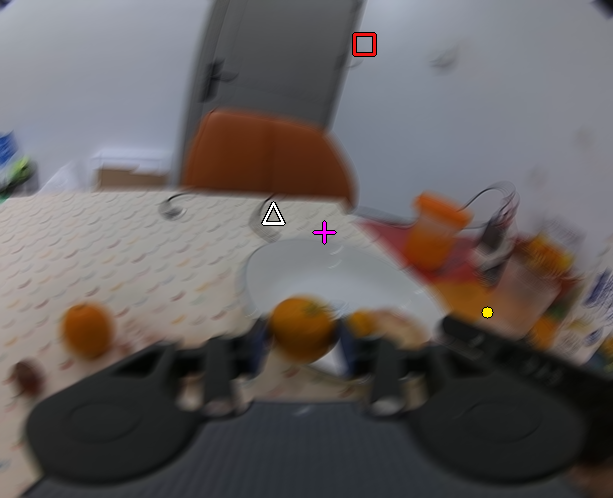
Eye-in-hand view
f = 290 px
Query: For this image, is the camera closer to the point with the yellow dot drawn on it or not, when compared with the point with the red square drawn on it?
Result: yes
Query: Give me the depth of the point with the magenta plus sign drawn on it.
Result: 46.9 cm
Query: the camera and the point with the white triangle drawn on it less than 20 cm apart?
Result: no
